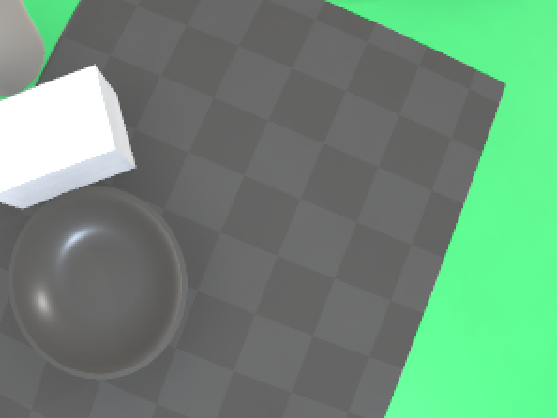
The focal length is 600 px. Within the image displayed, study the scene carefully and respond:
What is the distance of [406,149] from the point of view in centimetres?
35.3

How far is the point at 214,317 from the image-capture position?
0.339 metres

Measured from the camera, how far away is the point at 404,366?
1.115ft

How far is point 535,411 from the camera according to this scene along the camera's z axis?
0.340m

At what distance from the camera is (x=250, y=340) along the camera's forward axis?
338 millimetres

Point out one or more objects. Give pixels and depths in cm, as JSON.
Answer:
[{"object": "bowl", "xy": [98, 282], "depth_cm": 33.4}, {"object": "block", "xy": [51, 139], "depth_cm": 28.9}]

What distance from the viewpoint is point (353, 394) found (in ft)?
1.106

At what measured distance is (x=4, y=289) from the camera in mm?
335

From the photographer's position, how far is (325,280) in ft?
1.126
